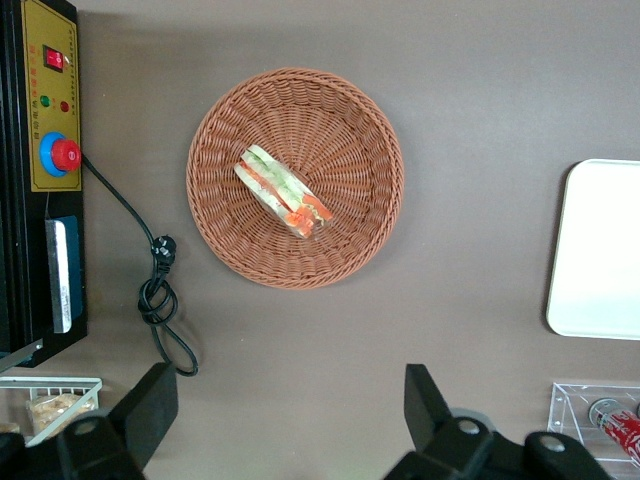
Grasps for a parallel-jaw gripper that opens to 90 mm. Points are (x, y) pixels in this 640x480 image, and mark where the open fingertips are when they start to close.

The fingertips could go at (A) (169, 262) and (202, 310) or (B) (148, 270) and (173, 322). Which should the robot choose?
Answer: B

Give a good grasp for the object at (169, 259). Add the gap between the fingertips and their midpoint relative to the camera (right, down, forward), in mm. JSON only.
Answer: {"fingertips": [[138, 274], [182, 274]], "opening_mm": 69, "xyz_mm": [-250, 45, 596]}

